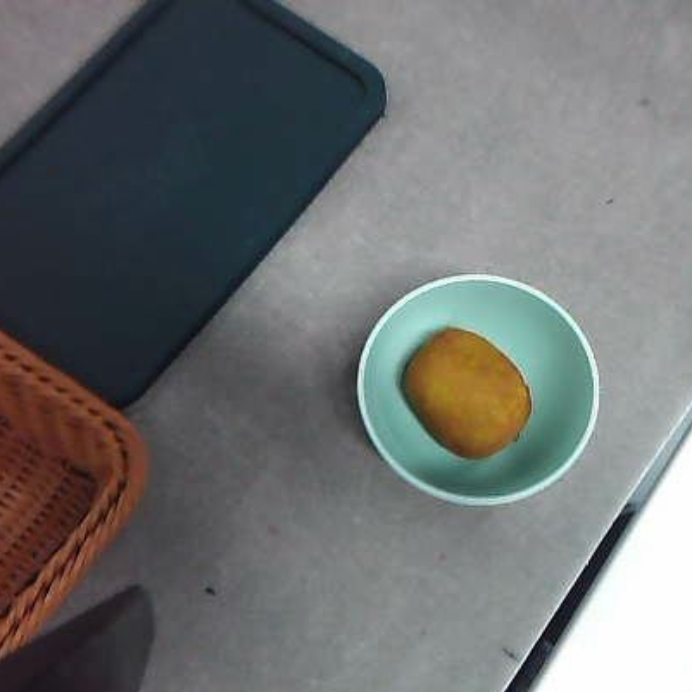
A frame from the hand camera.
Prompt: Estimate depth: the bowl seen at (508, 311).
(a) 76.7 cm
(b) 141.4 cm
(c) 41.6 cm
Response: c

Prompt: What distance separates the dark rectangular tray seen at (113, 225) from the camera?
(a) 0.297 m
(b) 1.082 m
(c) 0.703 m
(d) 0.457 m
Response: d

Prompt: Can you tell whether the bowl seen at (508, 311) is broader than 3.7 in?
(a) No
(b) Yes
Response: b

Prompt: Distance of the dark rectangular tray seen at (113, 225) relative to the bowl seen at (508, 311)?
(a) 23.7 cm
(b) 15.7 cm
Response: a

